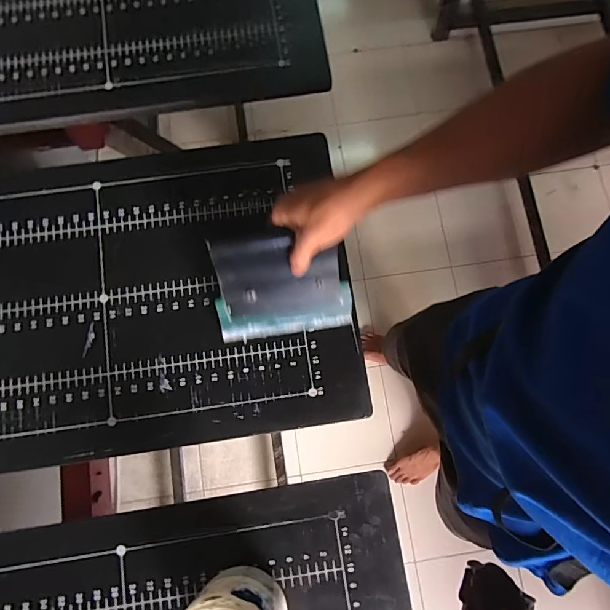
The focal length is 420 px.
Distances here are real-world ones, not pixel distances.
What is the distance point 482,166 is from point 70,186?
0.530m

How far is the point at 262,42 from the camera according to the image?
70.2 centimetres

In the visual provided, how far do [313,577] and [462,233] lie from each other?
128.8 centimetres

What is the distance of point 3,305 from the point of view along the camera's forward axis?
0.575m

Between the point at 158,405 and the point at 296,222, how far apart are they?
0.281 m

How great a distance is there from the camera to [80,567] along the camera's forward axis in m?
0.470

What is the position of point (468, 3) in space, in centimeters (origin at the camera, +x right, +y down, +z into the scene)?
(64.8, -115.3, 180.0)

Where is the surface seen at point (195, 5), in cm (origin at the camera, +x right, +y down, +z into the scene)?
(-15.9, -43.9, 71.8)

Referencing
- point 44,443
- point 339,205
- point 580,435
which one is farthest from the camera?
point 44,443

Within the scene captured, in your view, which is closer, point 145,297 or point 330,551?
point 330,551

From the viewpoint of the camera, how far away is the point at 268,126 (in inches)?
69.13

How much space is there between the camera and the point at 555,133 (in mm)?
364

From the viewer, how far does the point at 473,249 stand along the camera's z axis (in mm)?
1505

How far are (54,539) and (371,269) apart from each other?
1212mm

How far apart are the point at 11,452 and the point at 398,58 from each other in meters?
1.929

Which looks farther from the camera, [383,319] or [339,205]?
[383,319]

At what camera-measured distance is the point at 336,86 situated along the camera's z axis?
1.801 metres

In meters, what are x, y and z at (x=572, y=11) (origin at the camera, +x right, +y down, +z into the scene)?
(1.102, -1.174, 1.851)

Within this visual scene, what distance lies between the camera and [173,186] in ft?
2.017

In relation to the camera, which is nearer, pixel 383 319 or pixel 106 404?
pixel 106 404

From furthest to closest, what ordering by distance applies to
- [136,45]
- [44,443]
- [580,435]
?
[136,45] > [44,443] > [580,435]

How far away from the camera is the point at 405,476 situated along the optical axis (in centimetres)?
128.6

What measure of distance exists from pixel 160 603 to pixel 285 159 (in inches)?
22.87
